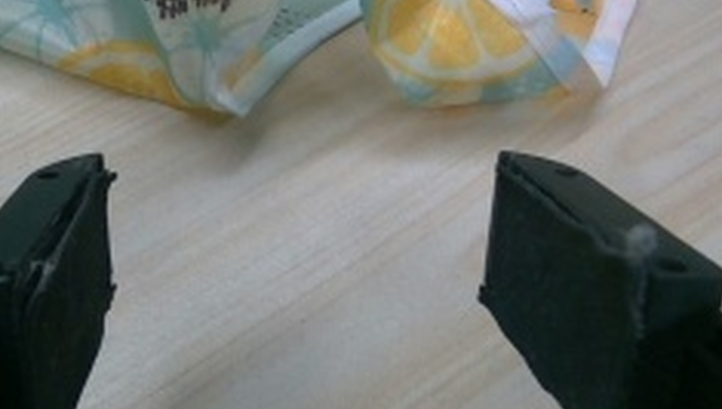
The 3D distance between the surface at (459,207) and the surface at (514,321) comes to 6.1 centimetres.
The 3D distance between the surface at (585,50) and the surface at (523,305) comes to 10.9 centimetres.
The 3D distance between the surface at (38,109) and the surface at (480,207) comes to 11.0 centimetres.
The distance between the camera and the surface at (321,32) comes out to 17.6 centimetres.
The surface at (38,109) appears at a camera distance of 15.7 centimetres.
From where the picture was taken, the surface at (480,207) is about 15.9 centimetres away.
